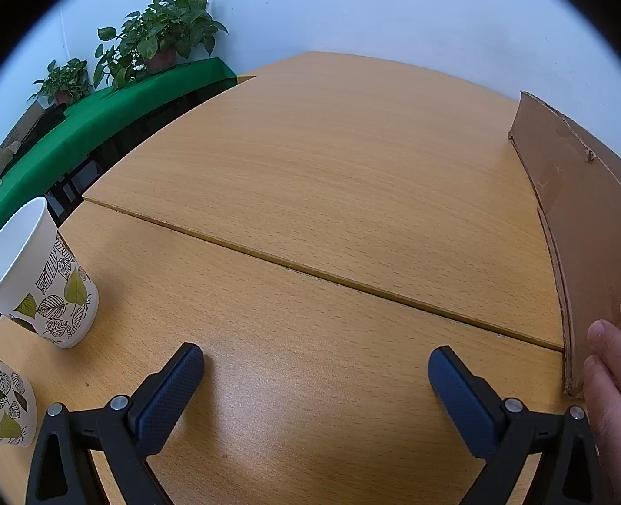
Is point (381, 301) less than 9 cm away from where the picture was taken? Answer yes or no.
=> No
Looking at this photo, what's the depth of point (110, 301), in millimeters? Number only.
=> 124
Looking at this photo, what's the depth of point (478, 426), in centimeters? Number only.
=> 5.7
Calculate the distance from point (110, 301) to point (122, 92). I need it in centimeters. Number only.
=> 86.8
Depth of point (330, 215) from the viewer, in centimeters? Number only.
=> 16.2
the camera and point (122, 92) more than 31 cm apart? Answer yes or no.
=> Yes
